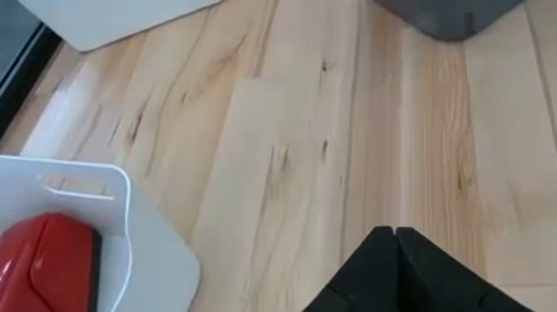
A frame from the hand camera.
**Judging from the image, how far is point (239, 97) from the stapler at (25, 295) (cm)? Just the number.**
18.6

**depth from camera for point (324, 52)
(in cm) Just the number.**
36.6

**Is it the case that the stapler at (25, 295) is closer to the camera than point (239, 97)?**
yes

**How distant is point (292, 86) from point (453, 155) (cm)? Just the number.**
13.6

